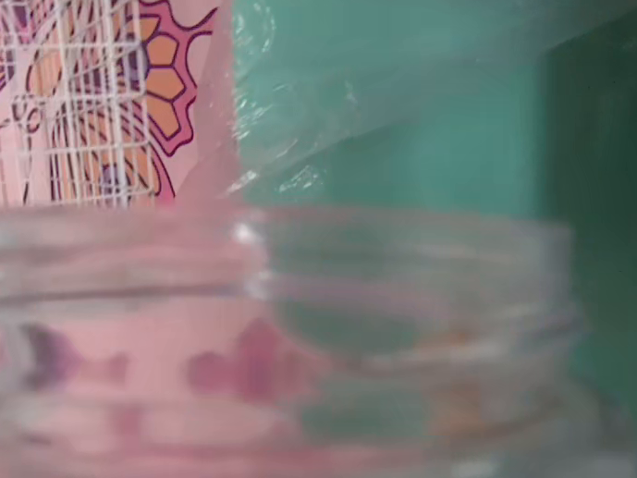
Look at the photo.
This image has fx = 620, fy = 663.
**Question:** Estimate the distance between the camera and the point at (454,26).
A. 11.4 in
B. 35.9 in
C. 20.3 in
**Answer:** A. 11.4 in

**Question:** Between the point at (70,138) and the point at (478,25), which is further from where the shot was taken?
A. the point at (70,138)
B. the point at (478,25)
**Answer:** A. the point at (70,138)

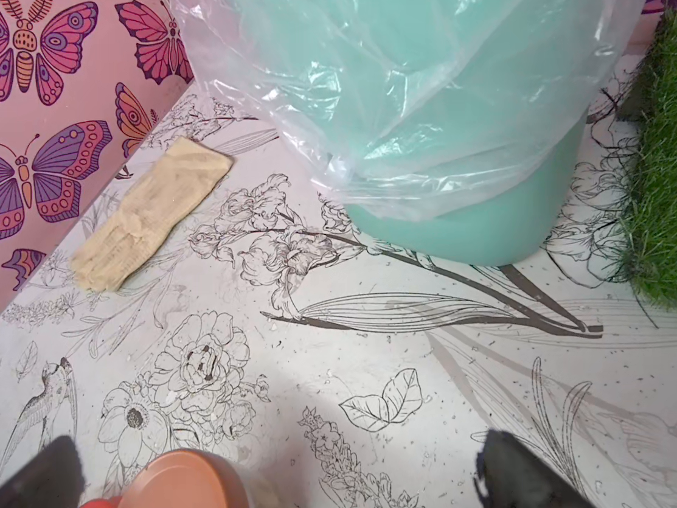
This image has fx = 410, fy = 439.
**Question:** Estimate the distance between the camera and the point at (502,186).
A. 10.1 in
B. 5.6 in
**Answer:** A. 10.1 in

**Question:** Between the point at (334,364) and the point at (239,34), which is further from where the shot was taken?
A. the point at (334,364)
B. the point at (239,34)
**Answer:** A. the point at (334,364)

